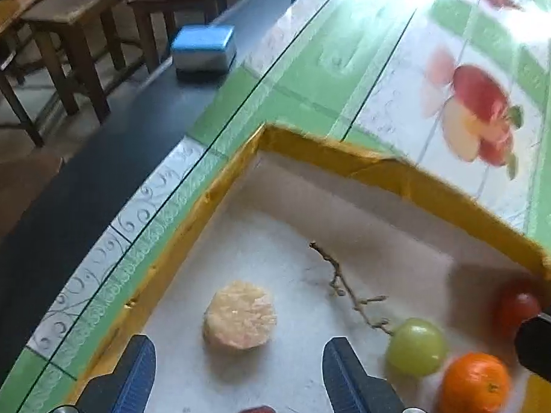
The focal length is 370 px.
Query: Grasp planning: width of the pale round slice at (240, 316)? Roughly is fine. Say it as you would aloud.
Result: three centimetres
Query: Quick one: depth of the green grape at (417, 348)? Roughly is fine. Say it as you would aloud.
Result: fourteen centimetres
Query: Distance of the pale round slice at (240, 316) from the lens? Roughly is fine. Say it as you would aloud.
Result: fifteen centimetres
